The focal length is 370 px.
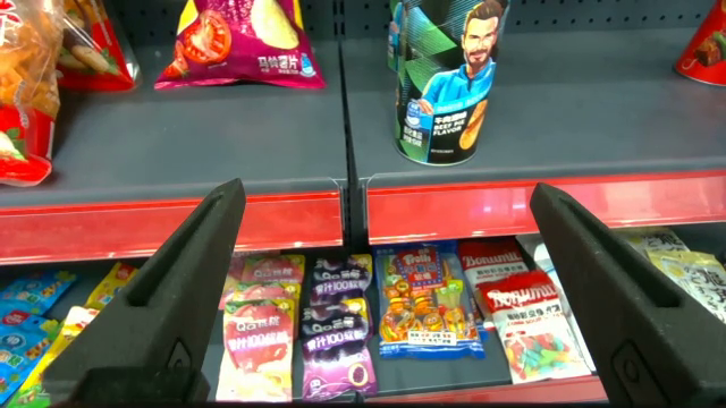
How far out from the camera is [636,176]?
0.269 m

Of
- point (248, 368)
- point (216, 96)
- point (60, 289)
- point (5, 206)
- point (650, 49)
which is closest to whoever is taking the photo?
point (5, 206)

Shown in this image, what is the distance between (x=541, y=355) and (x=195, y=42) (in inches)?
24.57

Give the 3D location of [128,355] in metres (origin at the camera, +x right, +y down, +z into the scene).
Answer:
(-0.041, 0.025, 0.064)

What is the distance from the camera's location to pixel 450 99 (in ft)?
0.780

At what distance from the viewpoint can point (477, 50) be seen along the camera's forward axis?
219mm

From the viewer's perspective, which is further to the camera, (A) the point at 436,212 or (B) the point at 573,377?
(B) the point at 573,377

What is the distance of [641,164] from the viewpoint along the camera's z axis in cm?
27.4

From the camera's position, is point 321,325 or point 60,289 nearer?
point 321,325

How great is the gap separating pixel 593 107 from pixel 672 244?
591mm

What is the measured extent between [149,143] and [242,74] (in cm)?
11.5

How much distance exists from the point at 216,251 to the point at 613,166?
28.5 centimetres

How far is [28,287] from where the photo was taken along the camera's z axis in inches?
28.17

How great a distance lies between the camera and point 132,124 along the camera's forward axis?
32.5cm

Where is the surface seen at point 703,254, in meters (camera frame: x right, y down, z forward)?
(0.659, 0.082, 0.725)

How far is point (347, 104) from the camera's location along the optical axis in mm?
347

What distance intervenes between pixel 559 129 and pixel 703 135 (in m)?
0.114

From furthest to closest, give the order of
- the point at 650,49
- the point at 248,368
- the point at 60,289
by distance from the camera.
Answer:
the point at 60,289 > the point at 248,368 > the point at 650,49

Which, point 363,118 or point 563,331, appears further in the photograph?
point 563,331

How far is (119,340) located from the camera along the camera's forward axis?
67mm

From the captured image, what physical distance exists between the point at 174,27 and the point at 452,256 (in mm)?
553

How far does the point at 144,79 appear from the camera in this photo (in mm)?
391

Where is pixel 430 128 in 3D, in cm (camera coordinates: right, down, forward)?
(4.4, -5.7, 25.4)
